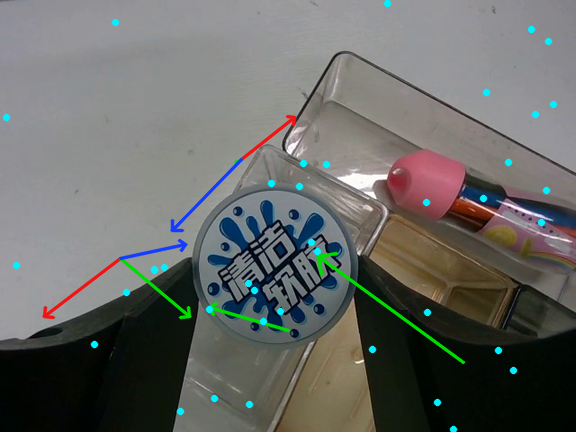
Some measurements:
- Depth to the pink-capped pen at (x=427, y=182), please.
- 22.3 cm.
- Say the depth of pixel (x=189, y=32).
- 28.3 cm.
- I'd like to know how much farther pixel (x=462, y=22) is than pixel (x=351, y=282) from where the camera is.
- 16.2 cm.
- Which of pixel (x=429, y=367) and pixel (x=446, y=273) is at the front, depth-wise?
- Pixel (x=429, y=367).
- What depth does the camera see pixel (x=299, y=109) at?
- 27.3 cm.
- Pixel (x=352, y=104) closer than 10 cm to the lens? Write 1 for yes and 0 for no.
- 0
